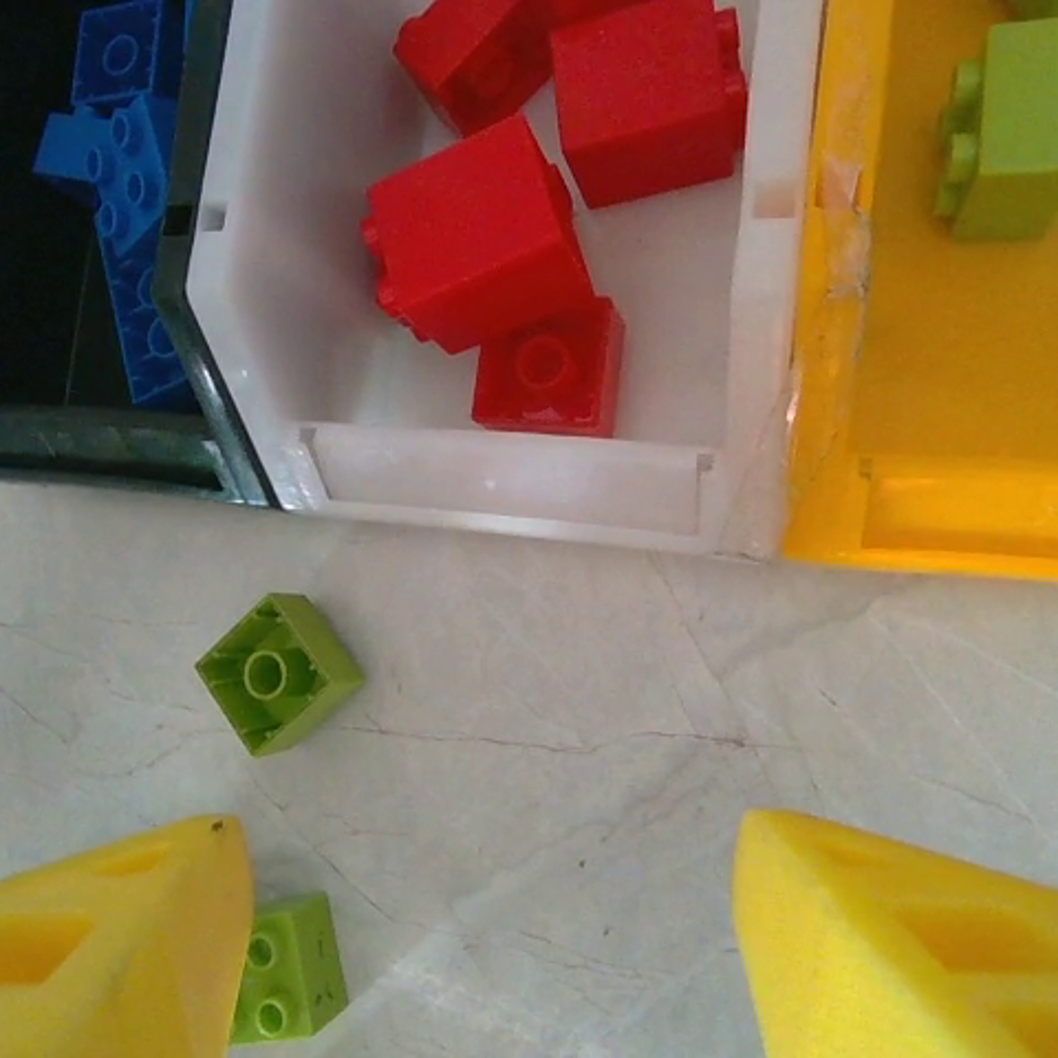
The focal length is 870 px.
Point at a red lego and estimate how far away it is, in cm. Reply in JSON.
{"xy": [468, 232], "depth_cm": 18.3}
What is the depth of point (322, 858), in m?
0.245
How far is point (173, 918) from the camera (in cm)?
7.3
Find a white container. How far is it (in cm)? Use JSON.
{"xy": [281, 318], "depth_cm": 20.2}
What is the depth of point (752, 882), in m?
0.087
